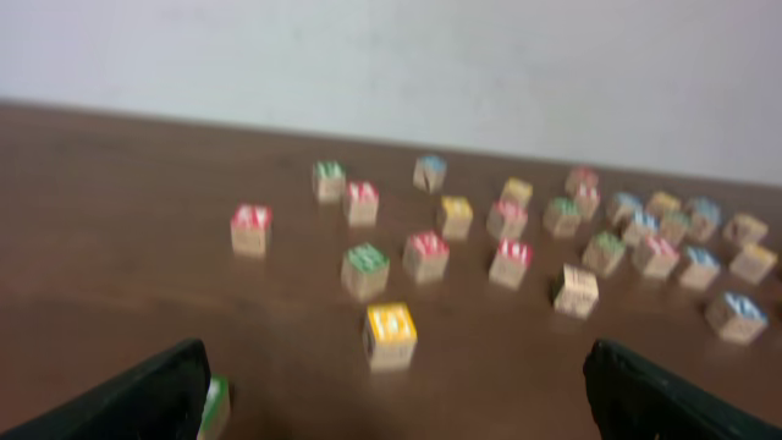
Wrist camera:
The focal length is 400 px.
Would lining up on the green-faced cube at pixel (364,262) mean heading right?
(A) No
(B) Yes
-> (A) No
Would lining up on the red-lettered cube at pixel (251,221) mean heading right?
(A) Yes
(B) No
-> (B) No
Moving forward 2.4 inches along where it's aimed, does the hand stay short of the yellow-faced cube at pixel (389,328)?
(A) Yes
(B) No
-> (A) Yes
The red-lettered cube at pixel (251,221): still ahead of the fingertips after they advance 5 inches in the direction they face?
(A) No
(B) Yes
-> (B) Yes
